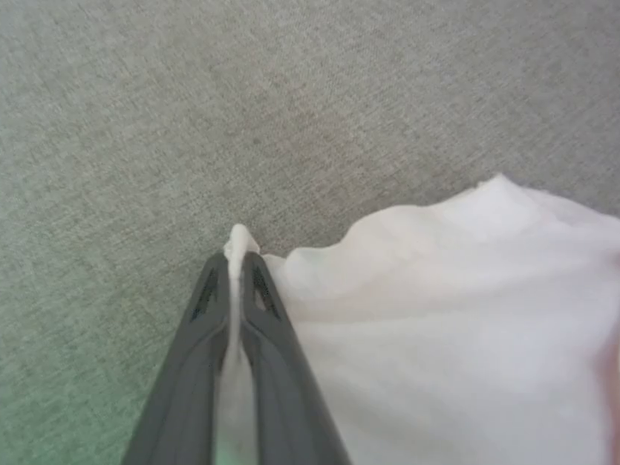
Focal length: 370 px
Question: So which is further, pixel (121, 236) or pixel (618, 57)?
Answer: pixel (618, 57)

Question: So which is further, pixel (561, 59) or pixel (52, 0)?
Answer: pixel (561, 59)

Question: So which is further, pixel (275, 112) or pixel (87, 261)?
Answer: pixel (275, 112)

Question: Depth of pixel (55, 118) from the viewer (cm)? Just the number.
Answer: 9.9

